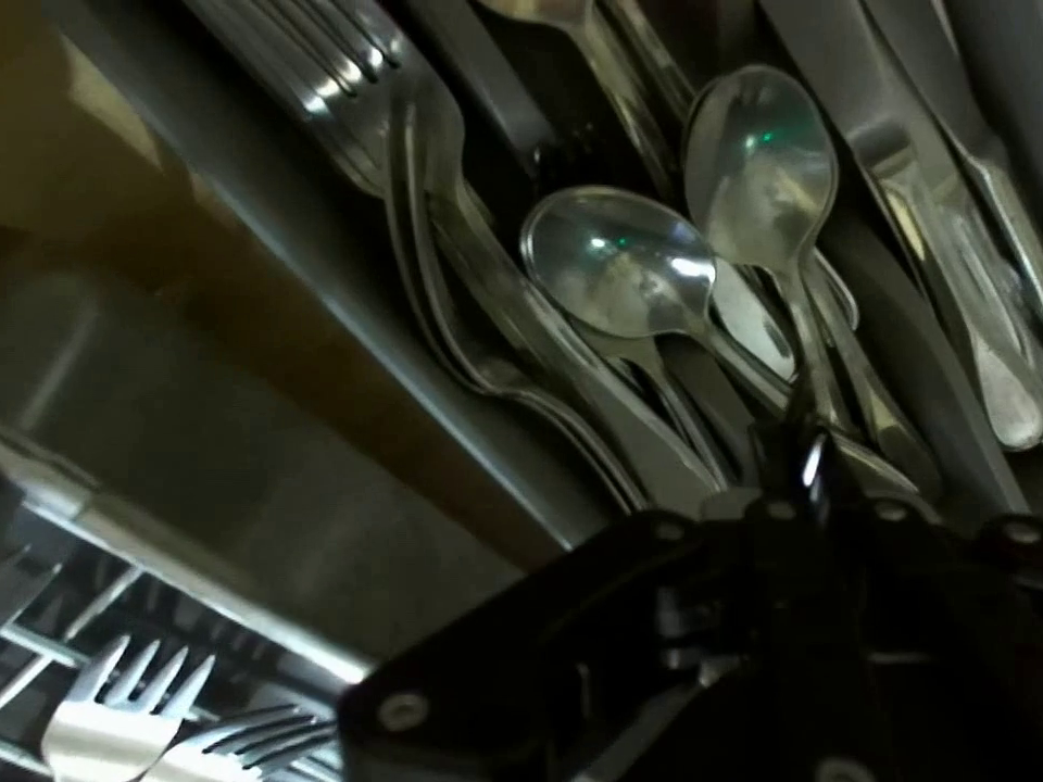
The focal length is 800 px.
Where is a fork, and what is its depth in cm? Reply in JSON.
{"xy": [108, 734], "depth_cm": 19.9}
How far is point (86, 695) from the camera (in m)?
0.192
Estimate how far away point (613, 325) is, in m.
0.226
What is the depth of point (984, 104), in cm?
23.8
